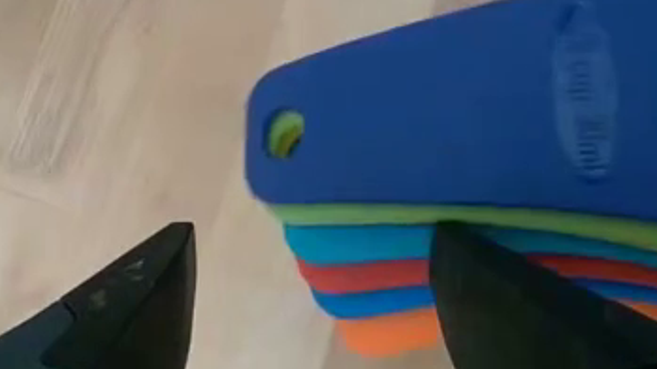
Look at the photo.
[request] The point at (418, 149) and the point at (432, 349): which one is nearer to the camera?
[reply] the point at (418, 149)
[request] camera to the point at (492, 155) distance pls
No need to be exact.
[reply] about 4 in
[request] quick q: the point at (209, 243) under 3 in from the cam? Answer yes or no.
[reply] no
